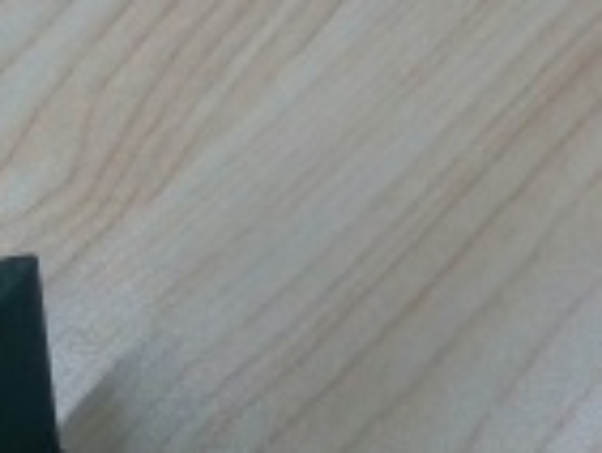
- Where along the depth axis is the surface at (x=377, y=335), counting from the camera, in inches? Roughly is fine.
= 4
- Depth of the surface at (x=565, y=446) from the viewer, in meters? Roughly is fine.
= 0.10
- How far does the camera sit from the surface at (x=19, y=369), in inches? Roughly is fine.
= 3
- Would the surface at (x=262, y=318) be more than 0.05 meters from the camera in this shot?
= yes
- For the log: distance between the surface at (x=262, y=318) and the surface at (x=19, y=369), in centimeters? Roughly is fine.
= 3
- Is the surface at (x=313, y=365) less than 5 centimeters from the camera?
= no
